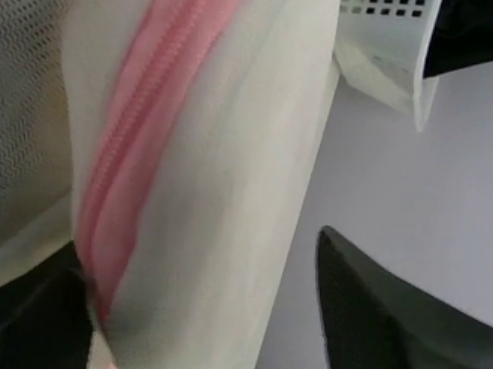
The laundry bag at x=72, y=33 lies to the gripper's left.
